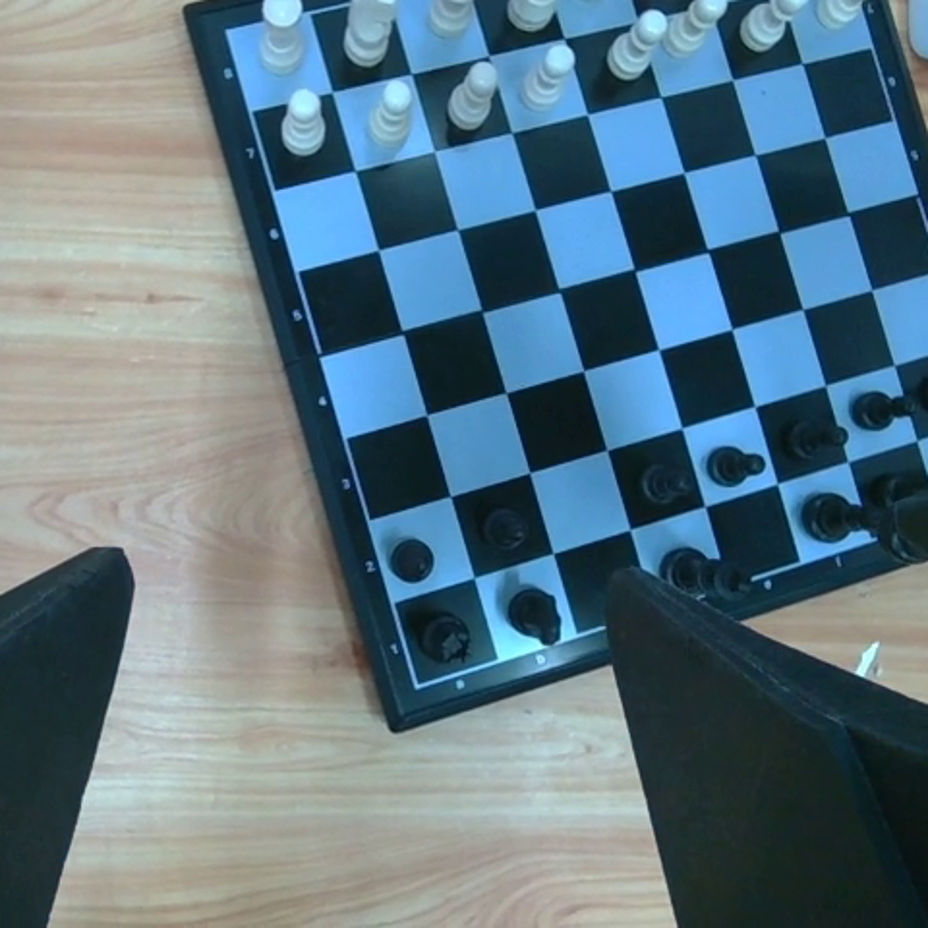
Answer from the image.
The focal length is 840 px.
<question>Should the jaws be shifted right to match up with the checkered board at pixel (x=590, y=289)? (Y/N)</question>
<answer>Y</answer>
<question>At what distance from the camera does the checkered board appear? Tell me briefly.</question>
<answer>32.0 cm.</answer>
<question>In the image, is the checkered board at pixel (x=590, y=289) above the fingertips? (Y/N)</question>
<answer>Y.</answer>
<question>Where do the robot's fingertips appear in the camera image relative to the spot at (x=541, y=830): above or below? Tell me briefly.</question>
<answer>In the camera image, the robot's fingertips are above the spot at (x=541, y=830).</answer>
